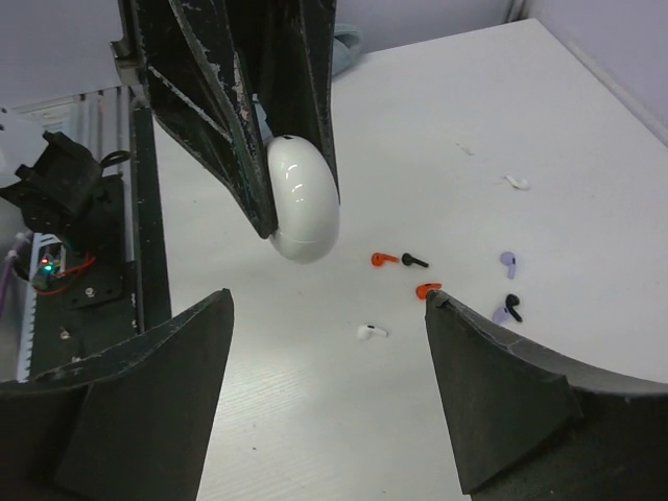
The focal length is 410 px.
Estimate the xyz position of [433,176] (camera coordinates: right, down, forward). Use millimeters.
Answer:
(137, -102, 557)

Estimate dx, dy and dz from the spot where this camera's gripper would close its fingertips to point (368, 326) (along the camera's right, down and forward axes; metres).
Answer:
(0.040, 0.064, 0.294)

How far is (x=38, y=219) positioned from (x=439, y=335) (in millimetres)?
448

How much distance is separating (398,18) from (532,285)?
0.532 meters

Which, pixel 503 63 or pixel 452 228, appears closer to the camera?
pixel 452 228

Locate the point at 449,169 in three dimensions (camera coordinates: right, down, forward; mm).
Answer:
(160, -114, 563)

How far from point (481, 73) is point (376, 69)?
0.570 ft

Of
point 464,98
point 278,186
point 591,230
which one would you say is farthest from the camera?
point 464,98

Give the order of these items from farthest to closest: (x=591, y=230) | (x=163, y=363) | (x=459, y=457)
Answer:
(x=591, y=230)
(x=459, y=457)
(x=163, y=363)

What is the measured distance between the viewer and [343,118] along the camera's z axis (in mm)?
623

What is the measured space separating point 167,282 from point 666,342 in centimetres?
56.2

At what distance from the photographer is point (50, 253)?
1.660 ft

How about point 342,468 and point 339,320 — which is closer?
point 342,468

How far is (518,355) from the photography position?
88 millimetres

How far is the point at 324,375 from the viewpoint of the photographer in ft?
1.397

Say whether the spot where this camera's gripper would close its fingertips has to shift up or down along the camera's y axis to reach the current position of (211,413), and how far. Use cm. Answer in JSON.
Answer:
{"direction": "down", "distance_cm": 3.3}

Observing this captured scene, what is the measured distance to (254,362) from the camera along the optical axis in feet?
1.430

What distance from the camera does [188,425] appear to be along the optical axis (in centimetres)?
10.5

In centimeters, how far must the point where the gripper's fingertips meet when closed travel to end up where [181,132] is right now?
9.4

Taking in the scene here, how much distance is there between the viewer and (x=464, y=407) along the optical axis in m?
0.107

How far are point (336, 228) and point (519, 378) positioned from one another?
3.32 inches

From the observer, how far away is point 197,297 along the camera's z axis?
479 mm

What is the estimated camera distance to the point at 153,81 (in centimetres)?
15.8

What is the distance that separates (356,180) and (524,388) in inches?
19.70

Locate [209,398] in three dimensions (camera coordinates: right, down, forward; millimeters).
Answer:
(-38, 45, 124)

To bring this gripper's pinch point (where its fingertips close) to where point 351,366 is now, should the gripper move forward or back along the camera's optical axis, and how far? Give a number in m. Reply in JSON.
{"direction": "forward", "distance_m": 0.279}

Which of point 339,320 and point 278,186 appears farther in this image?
point 339,320
